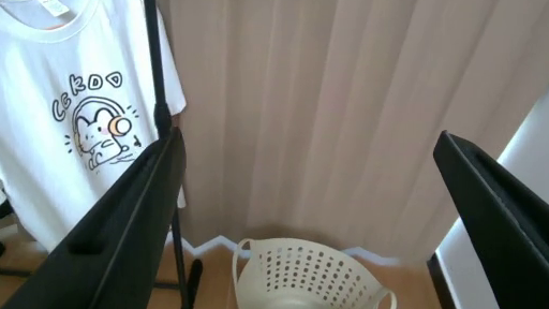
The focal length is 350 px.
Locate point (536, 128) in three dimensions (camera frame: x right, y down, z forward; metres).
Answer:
(0.759, -0.077, 0.969)

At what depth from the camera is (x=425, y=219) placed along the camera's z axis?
1.301m

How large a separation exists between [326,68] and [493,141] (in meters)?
0.596

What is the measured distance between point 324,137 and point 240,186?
342 mm

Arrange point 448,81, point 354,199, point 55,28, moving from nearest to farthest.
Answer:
point 55,28 → point 448,81 → point 354,199

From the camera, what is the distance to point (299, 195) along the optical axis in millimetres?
1226

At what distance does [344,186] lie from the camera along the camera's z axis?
119.5 centimetres

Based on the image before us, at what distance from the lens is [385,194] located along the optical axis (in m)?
1.216

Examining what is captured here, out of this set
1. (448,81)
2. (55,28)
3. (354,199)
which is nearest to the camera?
(55,28)

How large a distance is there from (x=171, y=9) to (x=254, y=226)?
82.7 centimetres

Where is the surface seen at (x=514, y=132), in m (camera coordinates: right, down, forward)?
(0.735, -0.068, 1.030)

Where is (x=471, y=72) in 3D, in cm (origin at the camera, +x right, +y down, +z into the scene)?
(52.6, -22.0, 90.6)

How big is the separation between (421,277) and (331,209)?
56.6 centimetres

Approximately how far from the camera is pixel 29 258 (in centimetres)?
125.5

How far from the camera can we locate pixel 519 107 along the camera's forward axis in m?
0.974

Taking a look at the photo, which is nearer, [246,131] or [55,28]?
[55,28]

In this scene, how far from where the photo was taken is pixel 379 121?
3.336ft

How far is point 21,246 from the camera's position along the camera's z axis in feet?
4.222

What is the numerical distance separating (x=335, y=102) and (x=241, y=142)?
1.011 ft

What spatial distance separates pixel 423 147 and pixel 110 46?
2.958ft

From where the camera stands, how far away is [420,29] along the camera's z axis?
2.740ft

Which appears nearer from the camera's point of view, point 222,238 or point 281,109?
point 281,109

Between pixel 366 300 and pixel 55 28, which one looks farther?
pixel 366 300
